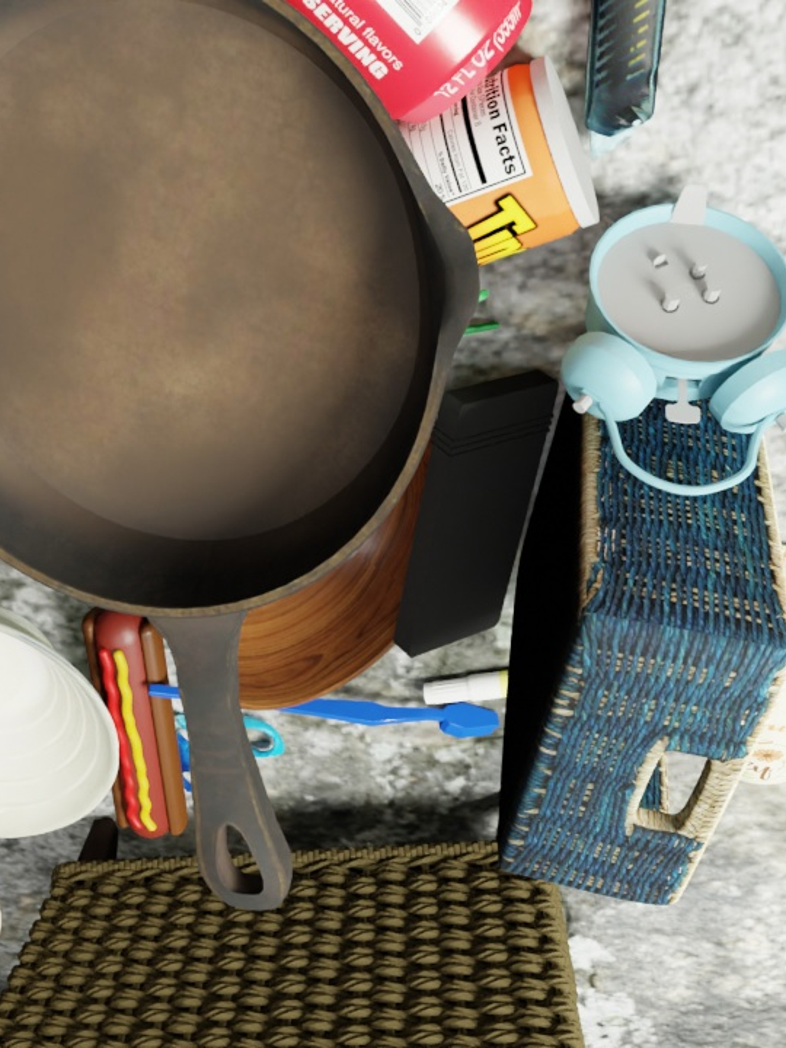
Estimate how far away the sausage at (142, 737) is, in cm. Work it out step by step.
Edge pixels: (119, 612), (154, 838)
Actual size parallel to the image plane ~ 12.2 cm
Size in the image = sqrt((154 - 119)**2 + (838 - 612)**2) = 229 px
Focal length ~ 1340 px
Depth = focal length * actual size / size in the image = 1340 * 12.2 / 229 = 71.4 cm
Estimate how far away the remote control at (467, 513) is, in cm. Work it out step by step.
Edge pixels: (509, 375), (431, 650)
Actual size parallel to the image plane ~ 12.7 cm
Size in the image = sqrt((509 - 431)**2 + (650 - 375)**2) = 286 px
Depth = focal length * actual size / size in the image = 1340 * 12.7 / 286 = 59.5 cm
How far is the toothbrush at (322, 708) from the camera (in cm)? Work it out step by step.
Edge pixels: (150, 695), (501, 719)
Actual size parallel to the image plane ~ 18.3 cm
Size in the image = sqrt((501 - 150)**2 + (719 - 695)**2) = 352 px
Depth = focal length * actual size / size in the image = 1340 * 18.3 / 352 = 69.7 cm
